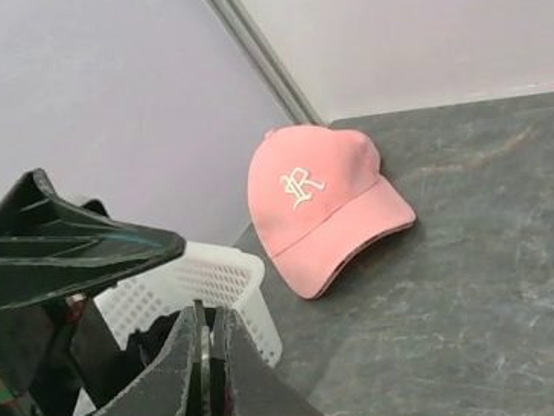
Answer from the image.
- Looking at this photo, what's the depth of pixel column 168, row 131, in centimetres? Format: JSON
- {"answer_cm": 85.3}
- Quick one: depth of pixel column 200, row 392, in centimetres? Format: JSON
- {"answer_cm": 9.4}
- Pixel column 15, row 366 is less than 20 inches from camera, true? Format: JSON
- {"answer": true}
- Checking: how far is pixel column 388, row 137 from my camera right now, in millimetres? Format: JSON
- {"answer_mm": 804}
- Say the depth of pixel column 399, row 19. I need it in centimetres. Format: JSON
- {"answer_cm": 74.6}
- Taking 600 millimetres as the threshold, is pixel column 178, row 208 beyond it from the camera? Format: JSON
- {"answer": true}
